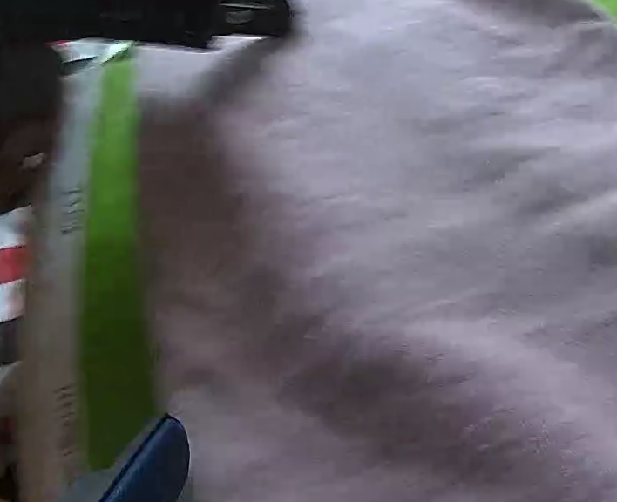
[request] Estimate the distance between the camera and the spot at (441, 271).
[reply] 14.5 cm
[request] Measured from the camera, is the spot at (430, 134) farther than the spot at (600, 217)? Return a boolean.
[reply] true
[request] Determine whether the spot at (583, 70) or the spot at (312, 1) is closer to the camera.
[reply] the spot at (583, 70)
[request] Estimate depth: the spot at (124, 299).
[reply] 17.4 cm
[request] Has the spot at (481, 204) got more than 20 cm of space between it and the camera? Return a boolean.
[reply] false
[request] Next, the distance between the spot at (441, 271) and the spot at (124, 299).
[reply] 10.3 cm
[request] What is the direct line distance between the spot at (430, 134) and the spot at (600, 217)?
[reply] 6.2 cm
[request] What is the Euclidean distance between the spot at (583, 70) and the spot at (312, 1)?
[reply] 12.5 cm
